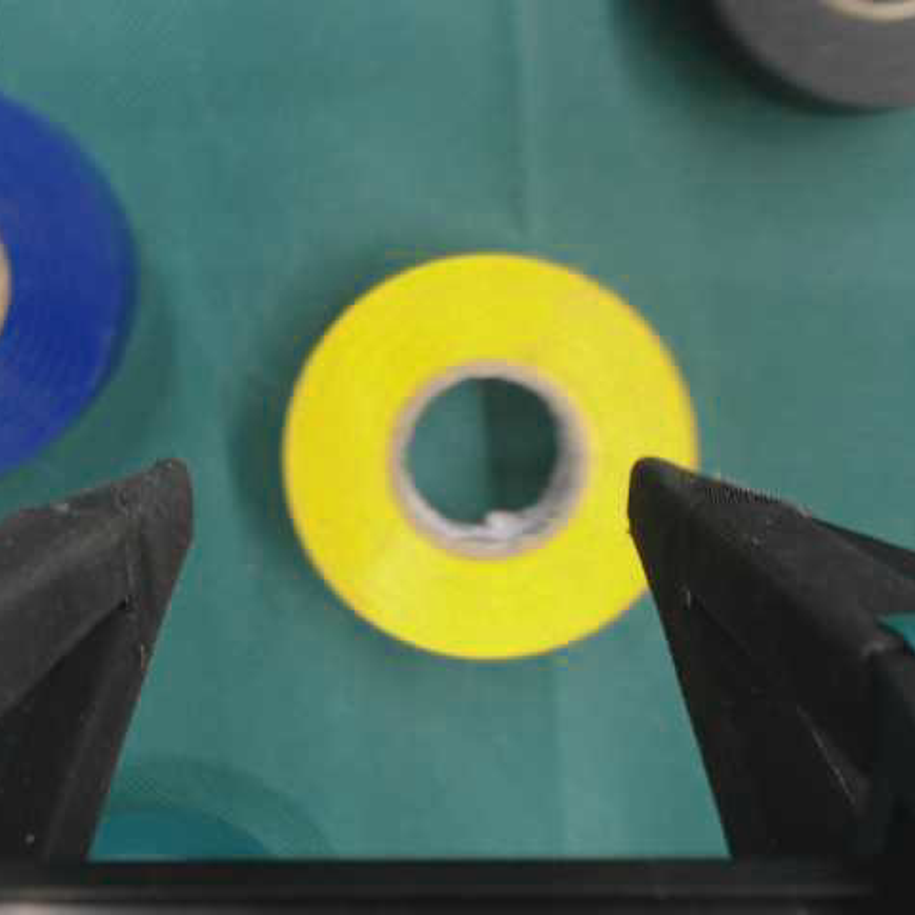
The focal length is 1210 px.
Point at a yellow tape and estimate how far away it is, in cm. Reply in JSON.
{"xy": [536, 580], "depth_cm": 22.7}
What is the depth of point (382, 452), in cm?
22.4
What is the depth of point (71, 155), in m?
0.215
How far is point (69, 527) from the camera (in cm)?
12.9
